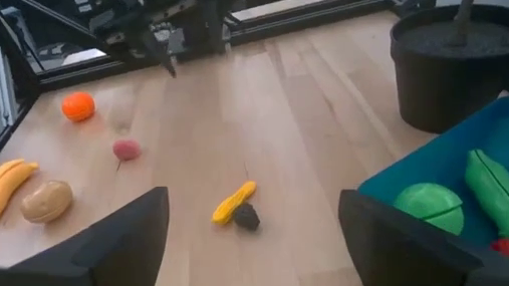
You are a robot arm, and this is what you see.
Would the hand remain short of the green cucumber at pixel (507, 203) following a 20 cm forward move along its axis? No
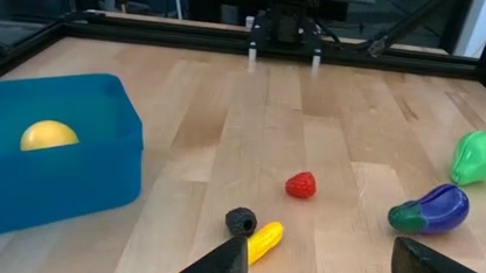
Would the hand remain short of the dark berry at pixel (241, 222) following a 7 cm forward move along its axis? Yes
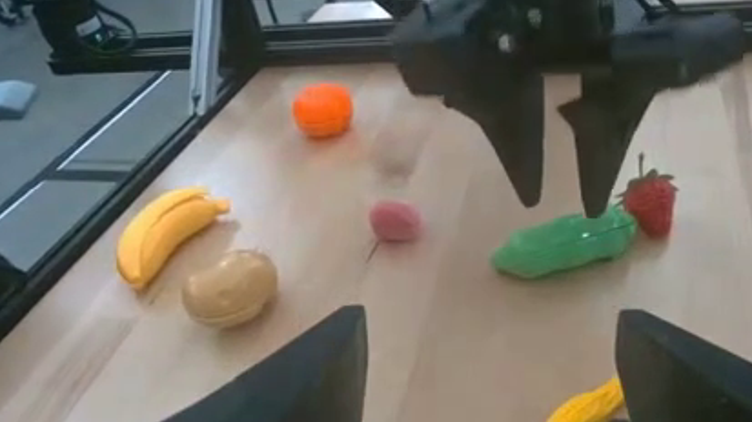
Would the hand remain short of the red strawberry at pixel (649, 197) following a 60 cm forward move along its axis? No
